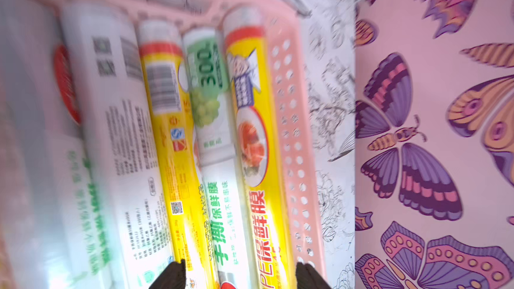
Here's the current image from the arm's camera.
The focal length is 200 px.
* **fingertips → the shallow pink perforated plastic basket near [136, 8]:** 0.17 meters
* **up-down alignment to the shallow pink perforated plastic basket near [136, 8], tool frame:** up 0.12 meters
